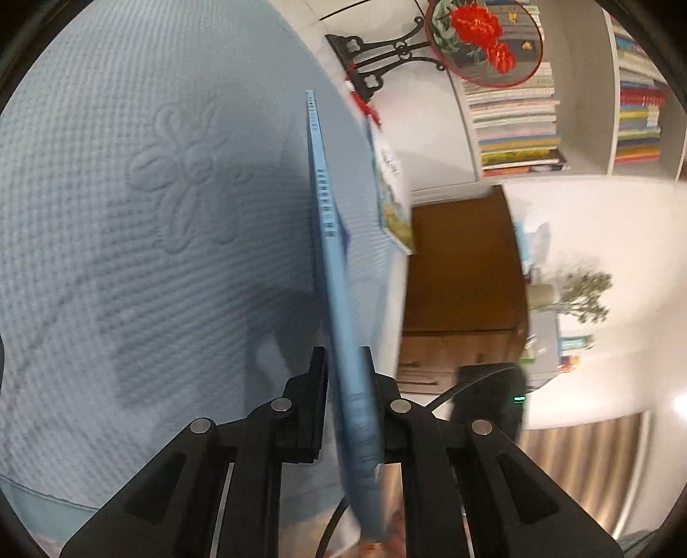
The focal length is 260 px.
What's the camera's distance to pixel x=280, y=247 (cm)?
18.9 centimetres
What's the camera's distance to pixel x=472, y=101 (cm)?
40.1 centimetres
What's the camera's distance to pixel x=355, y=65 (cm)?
33.4 centimetres
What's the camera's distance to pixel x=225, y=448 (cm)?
6.3 centimetres
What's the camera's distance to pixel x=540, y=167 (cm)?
45.6 centimetres
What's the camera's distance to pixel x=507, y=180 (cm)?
51.0 centimetres
